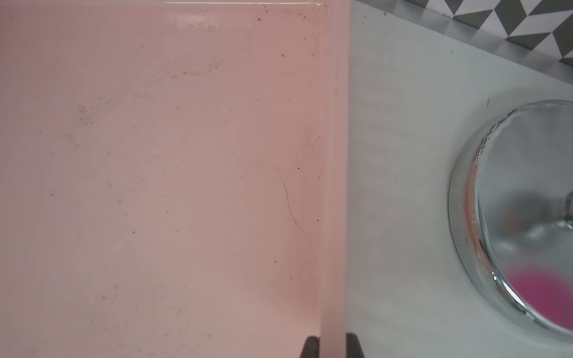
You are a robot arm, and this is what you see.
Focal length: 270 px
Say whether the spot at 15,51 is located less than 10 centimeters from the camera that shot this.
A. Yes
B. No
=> B.
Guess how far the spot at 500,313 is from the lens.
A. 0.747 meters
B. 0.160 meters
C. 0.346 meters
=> B.
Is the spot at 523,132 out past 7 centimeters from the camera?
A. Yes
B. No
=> A.
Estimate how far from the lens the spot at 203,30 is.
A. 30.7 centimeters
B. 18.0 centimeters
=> B.
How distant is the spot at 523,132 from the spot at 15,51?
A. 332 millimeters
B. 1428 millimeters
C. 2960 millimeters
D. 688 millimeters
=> A.
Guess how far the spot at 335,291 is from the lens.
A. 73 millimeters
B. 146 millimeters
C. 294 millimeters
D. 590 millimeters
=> A.
